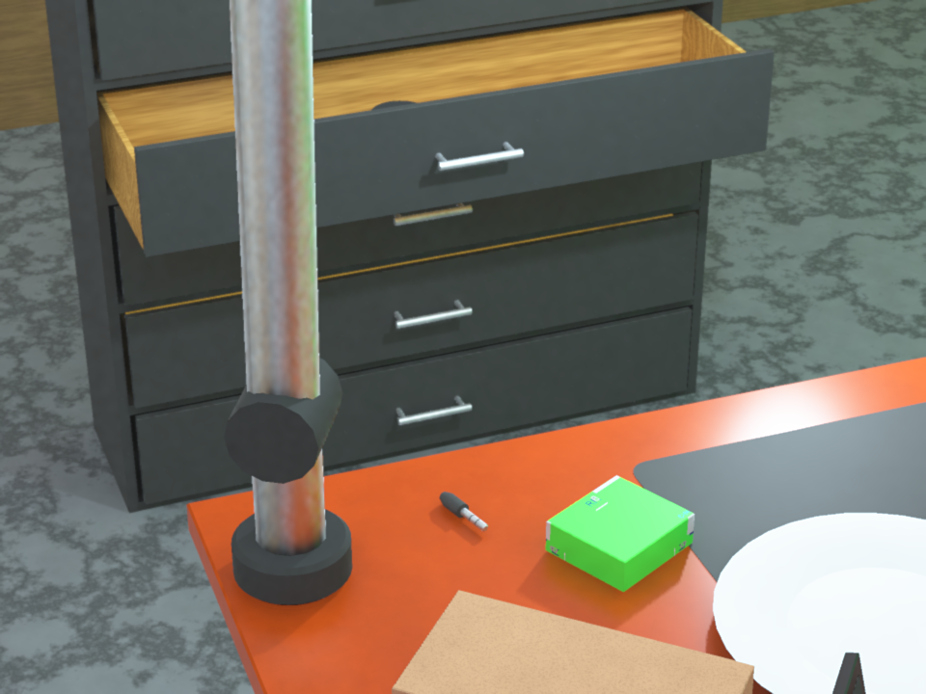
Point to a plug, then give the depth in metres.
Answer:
(461, 509), 1.574 metres

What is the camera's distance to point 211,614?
104.18 inches

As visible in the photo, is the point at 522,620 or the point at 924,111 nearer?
the point at 522,620

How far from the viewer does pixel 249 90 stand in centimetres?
128.8

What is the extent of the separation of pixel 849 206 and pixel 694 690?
2499mm

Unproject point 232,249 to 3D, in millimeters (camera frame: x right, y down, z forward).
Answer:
(-314, -133, 2687)

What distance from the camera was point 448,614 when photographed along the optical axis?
1383 mm

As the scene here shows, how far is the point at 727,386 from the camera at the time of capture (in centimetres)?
314.7

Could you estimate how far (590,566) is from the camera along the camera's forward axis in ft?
4.947

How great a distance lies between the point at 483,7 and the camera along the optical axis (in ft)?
8.687

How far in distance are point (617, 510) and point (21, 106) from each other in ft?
8.925

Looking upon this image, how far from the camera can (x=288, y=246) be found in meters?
1.345

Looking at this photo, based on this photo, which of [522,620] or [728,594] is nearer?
[522,620]

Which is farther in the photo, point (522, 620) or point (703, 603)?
point (703, 603)

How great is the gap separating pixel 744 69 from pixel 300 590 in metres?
1.378

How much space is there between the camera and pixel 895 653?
142.6cm

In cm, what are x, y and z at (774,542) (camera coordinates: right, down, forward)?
(24.1, 15.1, 152.4)

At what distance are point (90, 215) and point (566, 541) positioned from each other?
52.30 inches
